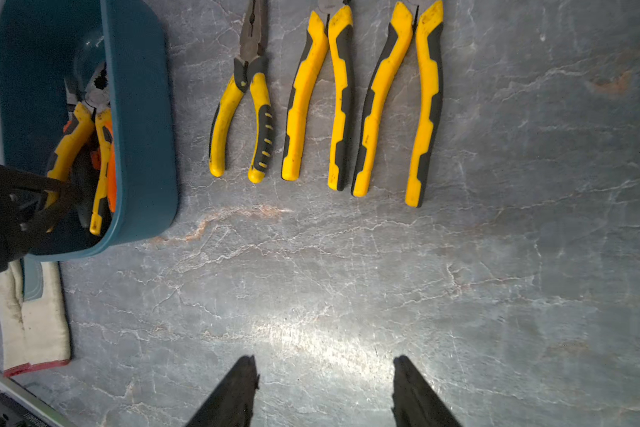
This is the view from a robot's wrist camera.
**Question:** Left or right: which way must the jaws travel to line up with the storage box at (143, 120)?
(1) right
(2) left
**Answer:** 2

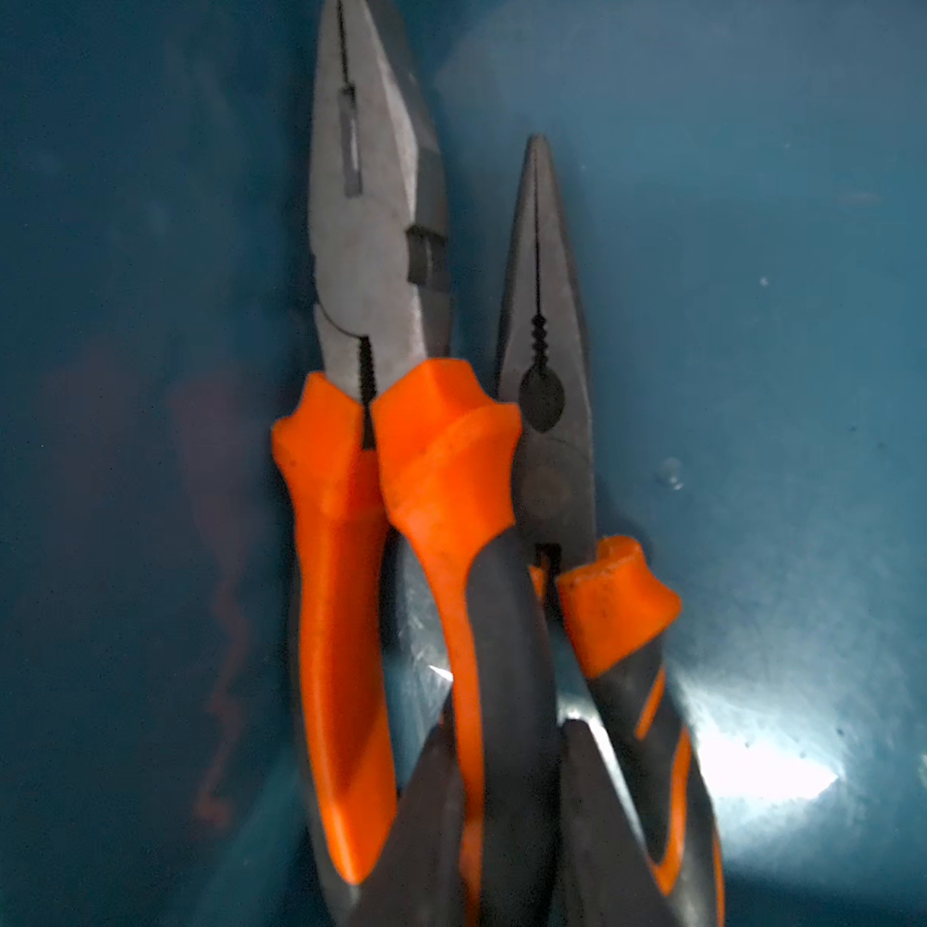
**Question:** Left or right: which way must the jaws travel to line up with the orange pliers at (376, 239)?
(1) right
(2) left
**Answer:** 2

